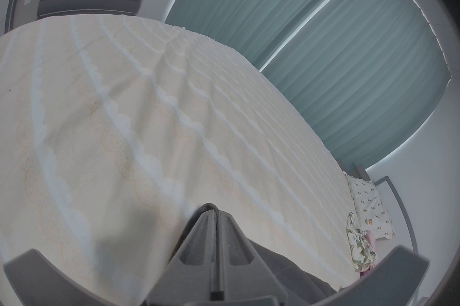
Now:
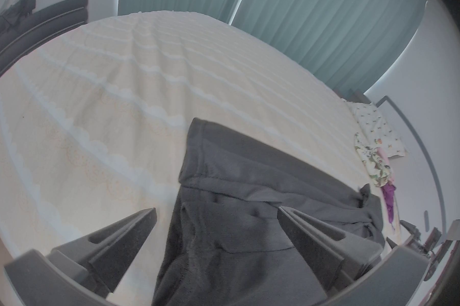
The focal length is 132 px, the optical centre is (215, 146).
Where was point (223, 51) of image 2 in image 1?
[249, 101]
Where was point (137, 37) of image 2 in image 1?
[169, 52]
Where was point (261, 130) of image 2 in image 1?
[267, 216]
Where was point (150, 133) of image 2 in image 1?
[132, 197]
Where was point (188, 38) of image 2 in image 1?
[220, 74]
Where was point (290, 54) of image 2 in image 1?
[306, 115]
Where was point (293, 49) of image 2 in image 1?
[311, 112]
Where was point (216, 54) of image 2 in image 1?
[242, 102]
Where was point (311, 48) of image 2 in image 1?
[327, 115]
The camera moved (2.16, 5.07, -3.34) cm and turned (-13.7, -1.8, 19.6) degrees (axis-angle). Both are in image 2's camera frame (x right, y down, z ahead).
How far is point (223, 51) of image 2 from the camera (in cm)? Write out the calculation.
In image 1: (249, 101)
Lens distortion: too large to triangulate
Depth ≈ 34.7 cm
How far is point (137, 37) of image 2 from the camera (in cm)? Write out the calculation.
In image 1: (169, 52)
Lens distortion: too large to triangulate
Depth ≈ 24.1 cm
